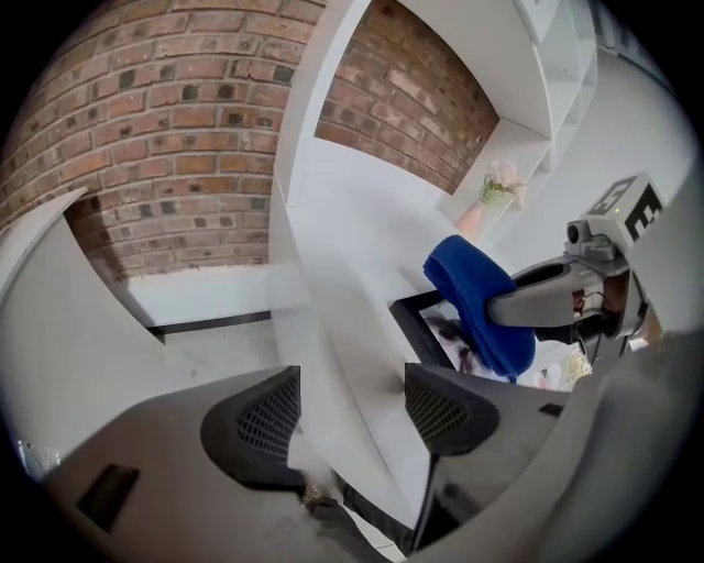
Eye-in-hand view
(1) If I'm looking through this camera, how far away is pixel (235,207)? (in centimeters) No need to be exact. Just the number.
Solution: 41
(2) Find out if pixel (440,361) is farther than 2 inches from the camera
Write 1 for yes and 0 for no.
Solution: 1
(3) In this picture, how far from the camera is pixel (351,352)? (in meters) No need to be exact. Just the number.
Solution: 0.10
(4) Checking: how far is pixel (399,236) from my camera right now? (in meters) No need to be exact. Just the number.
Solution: 0.26
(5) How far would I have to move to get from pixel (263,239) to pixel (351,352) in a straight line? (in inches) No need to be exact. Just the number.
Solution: 22
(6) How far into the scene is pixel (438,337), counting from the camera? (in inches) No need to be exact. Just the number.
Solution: 5
